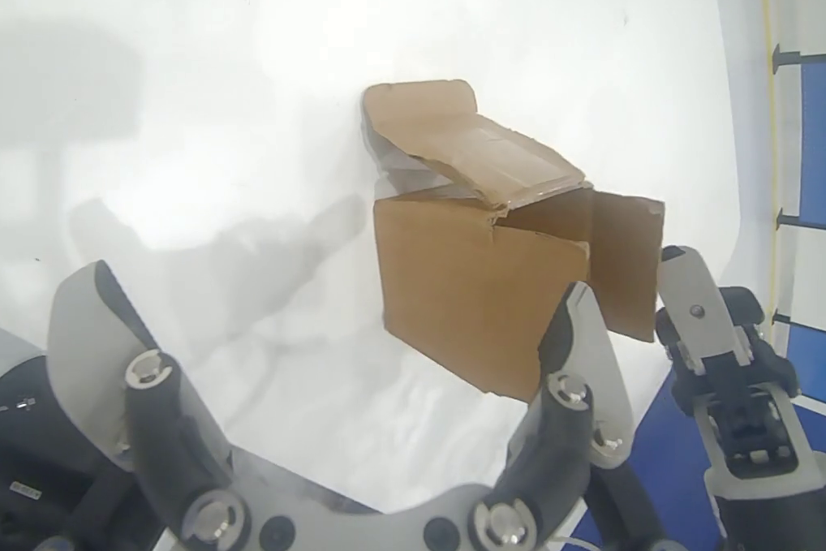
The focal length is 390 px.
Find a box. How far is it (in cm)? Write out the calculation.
Location: (479, 257)
Edge pixels: (377, 249), (662, 223)
Size in pixels = sqrt((662 - 377)**2 + (249 - 223)**2) = 286 px
True size ~ 13.1 cm
Depth = focal length * true size / size in pixels = 390 * 13.1 / 286 = 17.9 cm
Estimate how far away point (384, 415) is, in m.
0.26
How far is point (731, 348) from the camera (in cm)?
15.4
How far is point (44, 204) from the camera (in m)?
0.14
